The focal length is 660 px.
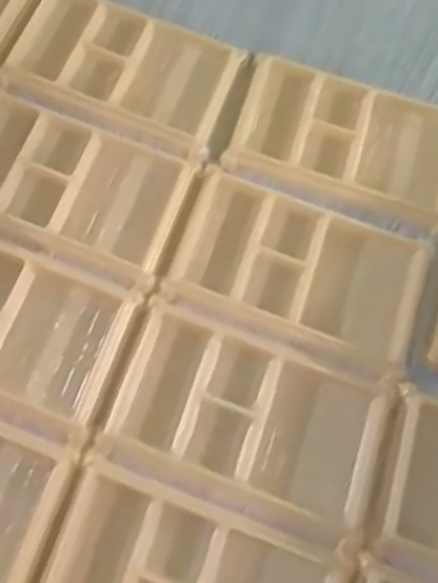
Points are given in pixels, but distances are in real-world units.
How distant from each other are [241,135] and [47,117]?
0.12 meters

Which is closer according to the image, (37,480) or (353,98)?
(37,480)

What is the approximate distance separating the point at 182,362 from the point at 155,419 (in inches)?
1.23

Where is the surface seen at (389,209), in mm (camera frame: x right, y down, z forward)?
(99, -49, 389)

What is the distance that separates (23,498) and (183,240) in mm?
151

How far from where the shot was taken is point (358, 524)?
1.180 feet

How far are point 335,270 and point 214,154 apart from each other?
0.322ft

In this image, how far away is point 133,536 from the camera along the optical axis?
35.1 centimetres

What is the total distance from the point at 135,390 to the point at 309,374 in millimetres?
92

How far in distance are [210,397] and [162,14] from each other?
239 millimetres

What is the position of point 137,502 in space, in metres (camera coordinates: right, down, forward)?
(-0.040, 0.100, 0.354)

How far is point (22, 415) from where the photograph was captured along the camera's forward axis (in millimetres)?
359

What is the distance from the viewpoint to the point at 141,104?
0.39 metres

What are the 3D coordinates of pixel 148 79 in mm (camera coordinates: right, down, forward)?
(-44, -132, 396)

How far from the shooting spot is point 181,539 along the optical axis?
352 mm

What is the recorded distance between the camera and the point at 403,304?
0.38 metres

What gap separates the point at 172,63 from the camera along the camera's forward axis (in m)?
0.40

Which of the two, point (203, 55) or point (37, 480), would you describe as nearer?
point (37, 480)

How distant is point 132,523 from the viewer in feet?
1.16

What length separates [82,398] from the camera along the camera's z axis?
35.9 centimetres
